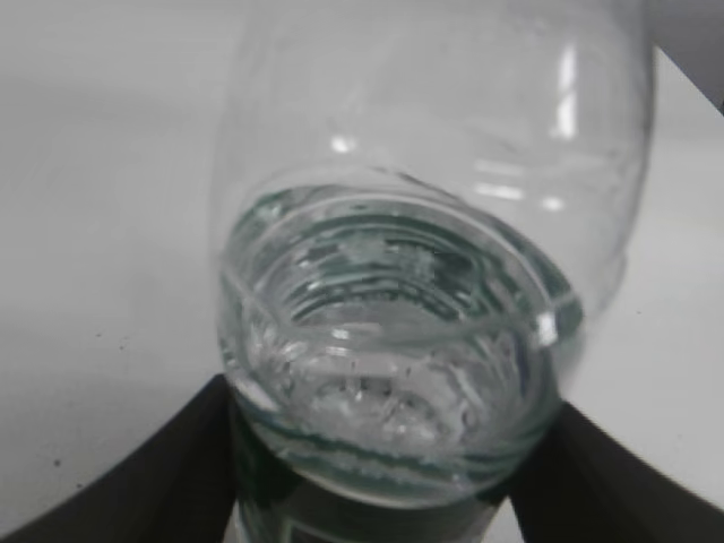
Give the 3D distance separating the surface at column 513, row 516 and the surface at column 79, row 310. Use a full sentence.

The real-world distance between the surface at column 513, row 516 and the surface at column 79, row 310 is approximately 15.6 cm.

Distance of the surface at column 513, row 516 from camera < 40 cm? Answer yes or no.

Yes

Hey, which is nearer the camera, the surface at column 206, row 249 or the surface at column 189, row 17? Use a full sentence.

In this photo, of the surface at column 206, row 249 and the surface at column 189, row 17, the one closer to the camera is the surface at column 206, row 249.

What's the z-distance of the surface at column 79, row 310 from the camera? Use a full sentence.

The surface at column 79, row 310 lies at roughly 19.6 cm from the camera.

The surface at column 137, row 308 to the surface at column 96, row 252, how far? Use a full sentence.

A straight line from the surface at column 137, row 308 to the surface at column 96, row 252 would be 3.6 cm long.

